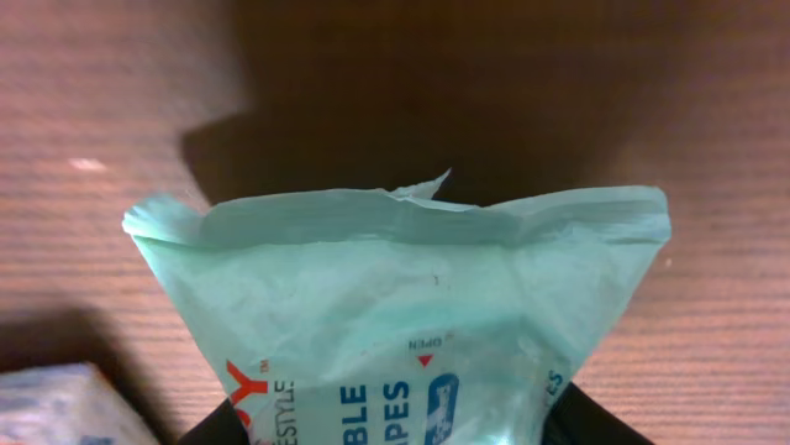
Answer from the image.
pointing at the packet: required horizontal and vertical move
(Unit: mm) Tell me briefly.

Move 3mm right and 34mm up.

